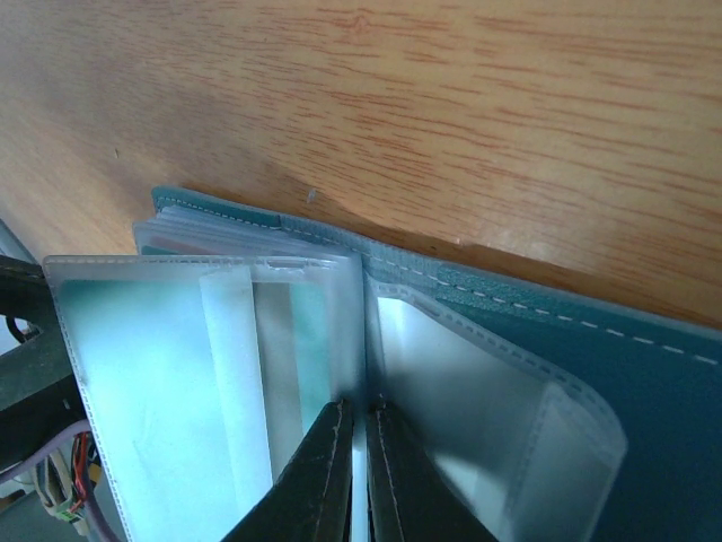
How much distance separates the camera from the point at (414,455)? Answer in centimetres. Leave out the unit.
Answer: 6.8
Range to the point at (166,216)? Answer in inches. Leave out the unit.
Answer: 4.5
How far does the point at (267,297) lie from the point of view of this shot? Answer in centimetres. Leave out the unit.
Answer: 8.6
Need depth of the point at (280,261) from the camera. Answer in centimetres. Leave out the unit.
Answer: 8.3
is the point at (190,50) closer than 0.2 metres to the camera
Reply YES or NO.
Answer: YES
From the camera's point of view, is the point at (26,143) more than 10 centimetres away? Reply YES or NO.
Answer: YES
